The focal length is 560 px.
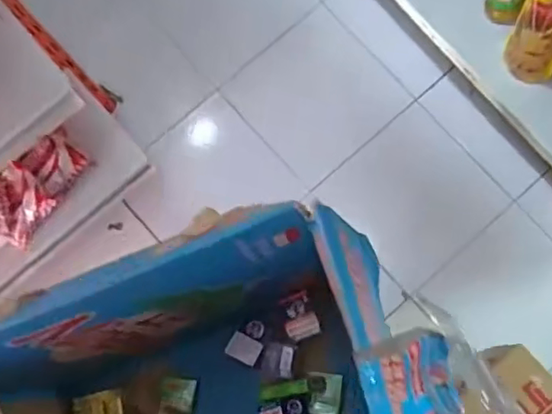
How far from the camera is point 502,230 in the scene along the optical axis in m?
1.13

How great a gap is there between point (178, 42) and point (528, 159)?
80.2cm

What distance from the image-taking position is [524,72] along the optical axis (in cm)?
100.9

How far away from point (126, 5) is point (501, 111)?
2.779 ft

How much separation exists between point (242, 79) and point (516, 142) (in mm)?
599

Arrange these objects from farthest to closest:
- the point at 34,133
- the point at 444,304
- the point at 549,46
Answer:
the point at 444,304 → the point at 549,46 → the point at 34,133

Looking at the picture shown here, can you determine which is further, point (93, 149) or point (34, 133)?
point (93, 149)

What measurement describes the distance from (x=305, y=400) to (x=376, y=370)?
32.8 cm

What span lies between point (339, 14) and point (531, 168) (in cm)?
53.0

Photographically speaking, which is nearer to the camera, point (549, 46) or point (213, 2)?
point (549, 46)

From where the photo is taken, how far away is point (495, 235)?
3.729ft

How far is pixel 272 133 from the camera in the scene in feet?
4.23

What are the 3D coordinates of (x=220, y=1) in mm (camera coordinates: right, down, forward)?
(-107, -442, 1355)

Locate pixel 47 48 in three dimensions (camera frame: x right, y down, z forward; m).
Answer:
(-0.367, -0.252, 1.057)

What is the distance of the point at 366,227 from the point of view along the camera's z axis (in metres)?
1.24

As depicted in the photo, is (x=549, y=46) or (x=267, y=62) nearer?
(x=549, y=46)

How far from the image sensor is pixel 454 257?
1170 mm

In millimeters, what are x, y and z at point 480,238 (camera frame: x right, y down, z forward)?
(440, 66, 1150)

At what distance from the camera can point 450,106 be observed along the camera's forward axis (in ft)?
3.90

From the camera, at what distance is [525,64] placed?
99.9 cm

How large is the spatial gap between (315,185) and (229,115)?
242 mm

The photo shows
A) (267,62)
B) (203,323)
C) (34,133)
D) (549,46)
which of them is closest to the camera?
(203,323)

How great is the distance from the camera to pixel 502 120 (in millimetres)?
1134
